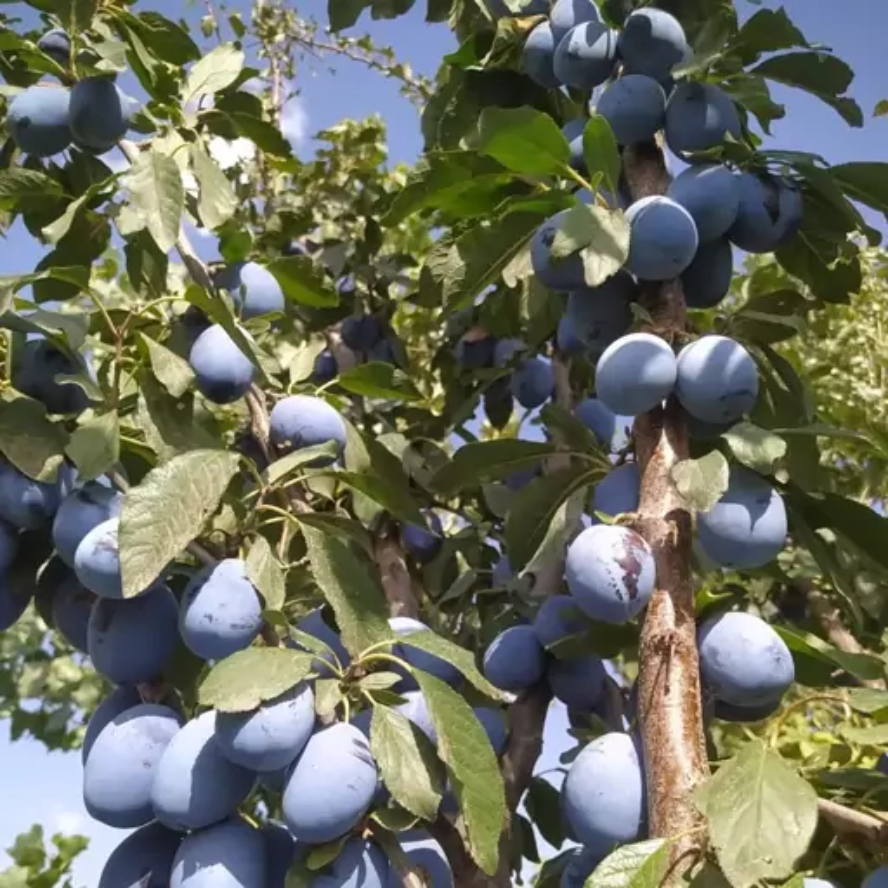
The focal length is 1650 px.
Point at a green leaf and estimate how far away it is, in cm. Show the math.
Position in the image: (469, 769)
Endpoints: (437, 679), (495, 871)
Size in the image = sqrt((495 - 437)^2 + (871 - 679)^2) = 201 px
True size ≈ 7.8 cm
Depth = focal length * true size / size in the image = 1650 * 7.8 / 201 = 64.0 cm
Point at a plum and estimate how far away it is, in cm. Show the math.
Position in the image: (127, 765)
Endpoints: (103, 822), (153, 705)
Size in the image = sqrt((153 - 103)^2 + (822 - 705)^2) = 127 px
True size ≈ 5.1 cm
Depth = focal length * true size / size in the image = 1650 * 5.1 / 127 = 66.3 cm
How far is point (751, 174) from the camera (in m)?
0.793
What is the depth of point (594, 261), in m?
0.711
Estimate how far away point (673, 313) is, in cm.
76.0
